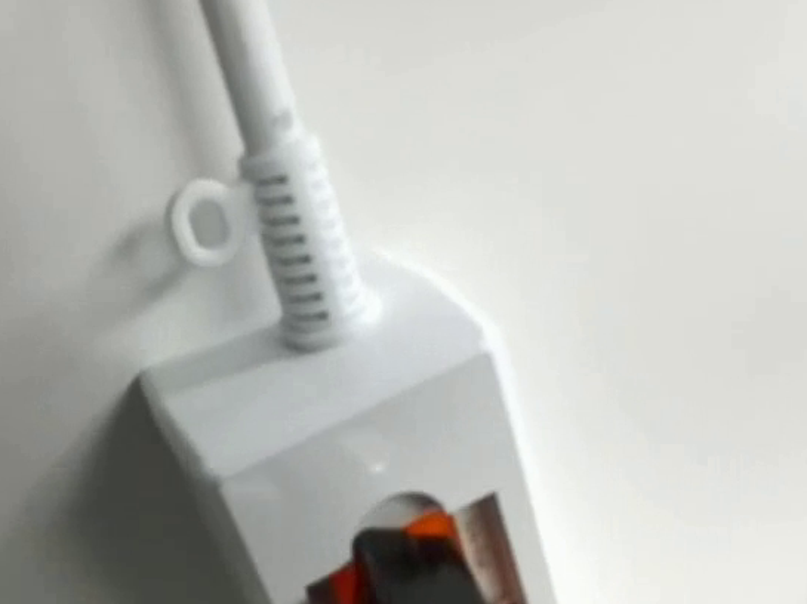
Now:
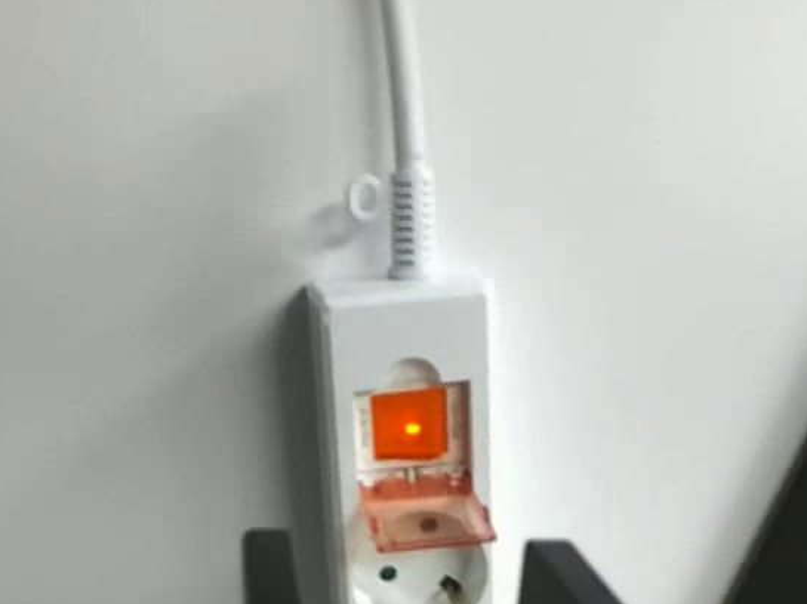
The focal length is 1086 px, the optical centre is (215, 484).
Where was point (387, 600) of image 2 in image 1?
out of view
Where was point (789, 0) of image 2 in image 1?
out of view
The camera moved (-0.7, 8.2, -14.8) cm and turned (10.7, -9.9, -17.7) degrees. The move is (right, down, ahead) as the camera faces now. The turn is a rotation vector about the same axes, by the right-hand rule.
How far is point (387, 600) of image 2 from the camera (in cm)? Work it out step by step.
Match in image 1: out of view, so can't triangulate
Estimated depth ≈ 35.0 cm
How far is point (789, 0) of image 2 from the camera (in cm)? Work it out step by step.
Match in image 1: out of view, so can't triangulate
Estimated depth ≈ 31.2 cm
